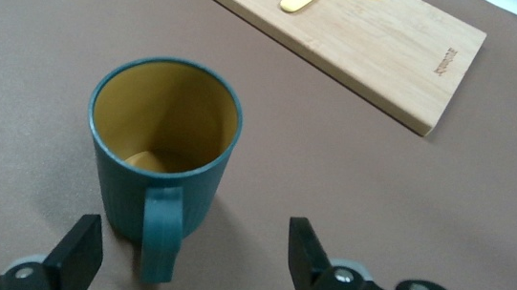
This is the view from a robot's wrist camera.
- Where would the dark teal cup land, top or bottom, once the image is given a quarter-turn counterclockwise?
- bottom
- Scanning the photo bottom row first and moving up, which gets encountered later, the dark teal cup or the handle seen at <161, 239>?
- the dark teal cup
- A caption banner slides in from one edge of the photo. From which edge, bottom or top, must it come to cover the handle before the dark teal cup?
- bottom
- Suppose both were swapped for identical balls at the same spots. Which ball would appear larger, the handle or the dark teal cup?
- the handle
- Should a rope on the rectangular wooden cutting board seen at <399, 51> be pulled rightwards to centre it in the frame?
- no
